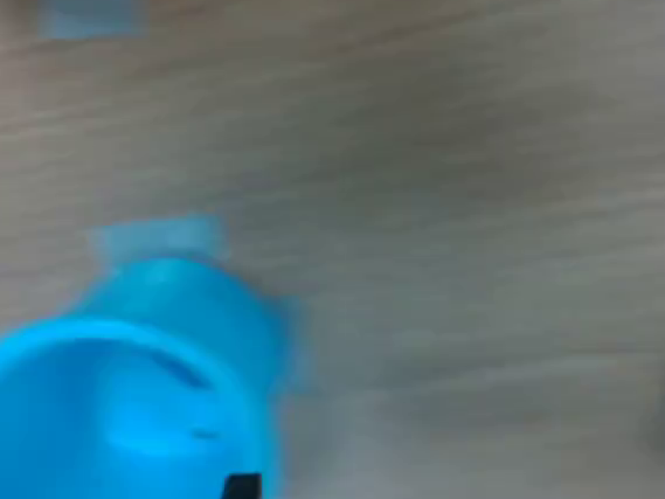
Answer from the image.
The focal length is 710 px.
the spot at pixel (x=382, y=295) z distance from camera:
10.4 in
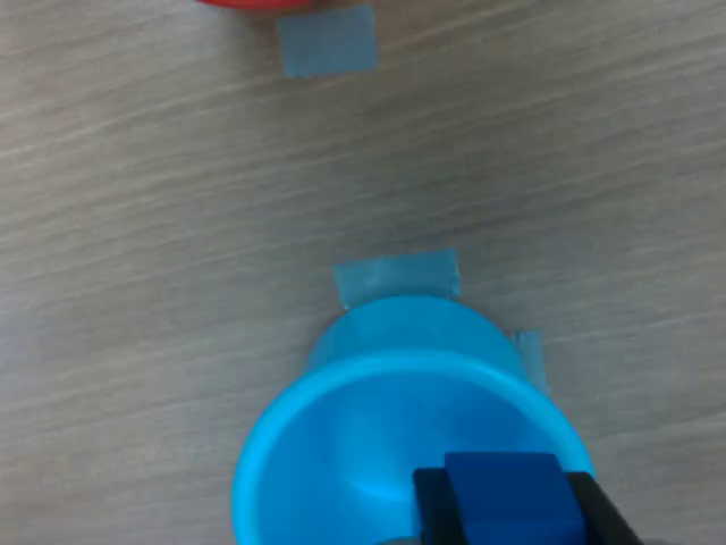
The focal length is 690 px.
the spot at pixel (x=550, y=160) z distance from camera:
9.1 in
